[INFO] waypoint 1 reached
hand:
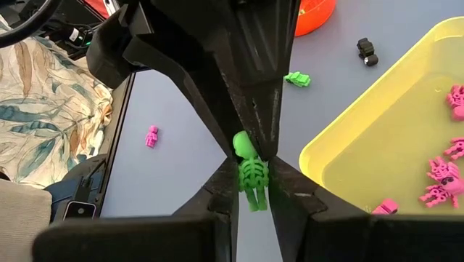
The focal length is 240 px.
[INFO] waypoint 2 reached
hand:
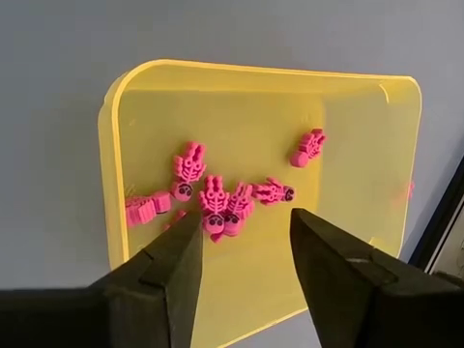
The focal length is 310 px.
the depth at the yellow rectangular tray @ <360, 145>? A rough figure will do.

about 23cm

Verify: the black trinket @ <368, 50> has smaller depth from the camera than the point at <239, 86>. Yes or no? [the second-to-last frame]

no

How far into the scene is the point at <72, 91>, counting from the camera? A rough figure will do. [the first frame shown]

about 191cm

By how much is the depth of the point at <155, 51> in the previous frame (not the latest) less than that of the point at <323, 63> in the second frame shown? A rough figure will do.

13cm

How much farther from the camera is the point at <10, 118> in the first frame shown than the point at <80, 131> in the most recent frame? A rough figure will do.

145cm

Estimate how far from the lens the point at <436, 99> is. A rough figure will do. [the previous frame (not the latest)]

about 23cm

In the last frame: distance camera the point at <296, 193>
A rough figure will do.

about 24cm

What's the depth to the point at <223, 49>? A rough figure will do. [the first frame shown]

about 8cm

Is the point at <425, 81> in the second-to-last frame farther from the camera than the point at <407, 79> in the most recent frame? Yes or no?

yes

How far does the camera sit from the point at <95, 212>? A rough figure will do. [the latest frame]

about 16cm

